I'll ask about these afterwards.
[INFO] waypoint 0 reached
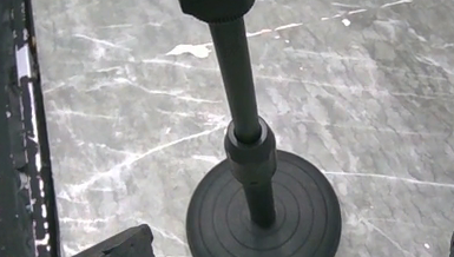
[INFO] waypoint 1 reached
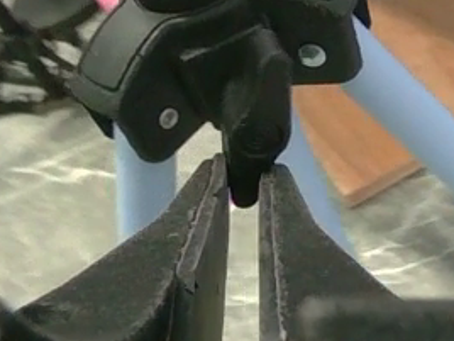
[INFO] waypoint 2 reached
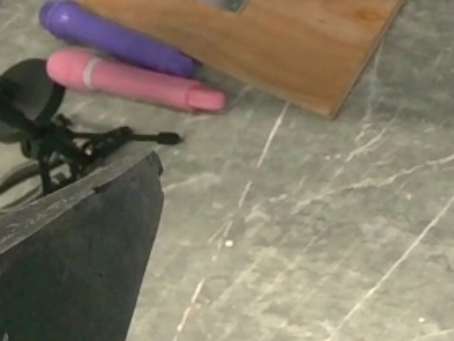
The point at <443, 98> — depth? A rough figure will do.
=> approx. 25 inches
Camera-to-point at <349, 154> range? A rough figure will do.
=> approx. 26 inches
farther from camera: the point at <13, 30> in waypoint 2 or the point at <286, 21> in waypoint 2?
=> the point at <13, 30> in waypoint 2
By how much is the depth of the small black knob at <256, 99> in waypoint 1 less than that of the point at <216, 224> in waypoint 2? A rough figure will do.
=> 22 inches
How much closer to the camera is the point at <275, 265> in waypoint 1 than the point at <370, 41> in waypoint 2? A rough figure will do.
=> 23 inches
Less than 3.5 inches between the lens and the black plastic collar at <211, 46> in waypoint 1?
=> nope
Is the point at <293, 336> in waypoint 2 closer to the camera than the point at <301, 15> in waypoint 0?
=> nope
